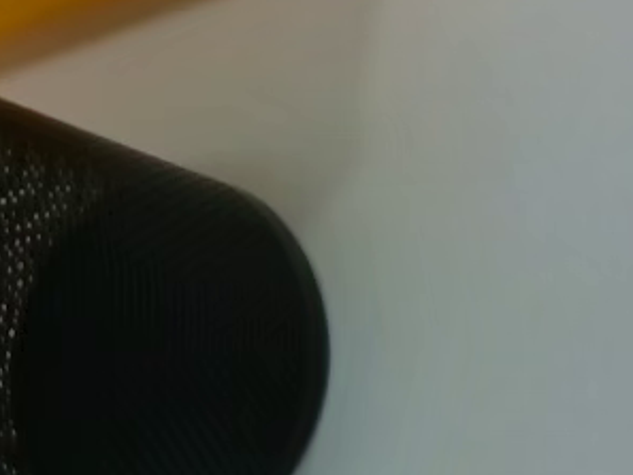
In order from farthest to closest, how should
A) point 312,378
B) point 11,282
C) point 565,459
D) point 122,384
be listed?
point 312,378, point 565,459, point 122,384, point 11,282

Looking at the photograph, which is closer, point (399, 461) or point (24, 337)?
point (24, 337)

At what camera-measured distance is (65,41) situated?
307mm

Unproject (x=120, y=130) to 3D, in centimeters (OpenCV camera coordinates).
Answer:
(-4.4, -2.4, 29.3)

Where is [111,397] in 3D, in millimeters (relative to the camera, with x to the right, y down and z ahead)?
(-32, 25, 200)

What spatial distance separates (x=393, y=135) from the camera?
255 millimetres

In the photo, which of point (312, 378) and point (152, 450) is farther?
point (312, 378)

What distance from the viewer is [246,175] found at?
0.890 feet

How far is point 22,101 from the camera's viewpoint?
31.1 cm

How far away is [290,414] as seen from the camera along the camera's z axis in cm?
24.1

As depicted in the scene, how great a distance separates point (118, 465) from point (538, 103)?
0.099 meters

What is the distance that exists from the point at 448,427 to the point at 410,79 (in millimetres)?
68

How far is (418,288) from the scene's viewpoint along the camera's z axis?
0.244 metres

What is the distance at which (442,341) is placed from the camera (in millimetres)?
240

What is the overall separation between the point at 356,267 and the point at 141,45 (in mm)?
80

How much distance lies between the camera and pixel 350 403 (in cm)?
24.7

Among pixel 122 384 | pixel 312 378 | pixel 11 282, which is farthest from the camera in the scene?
pixel 312 378

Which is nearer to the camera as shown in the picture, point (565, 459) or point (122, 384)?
point (122, 384)

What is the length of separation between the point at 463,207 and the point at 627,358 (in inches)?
1.65

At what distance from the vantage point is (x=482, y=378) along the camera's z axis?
23.4 cm

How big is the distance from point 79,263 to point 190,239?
32 millimetres

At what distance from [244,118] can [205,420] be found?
0.078 m

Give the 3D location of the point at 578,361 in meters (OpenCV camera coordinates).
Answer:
(0.045, 0.021, 0.225)
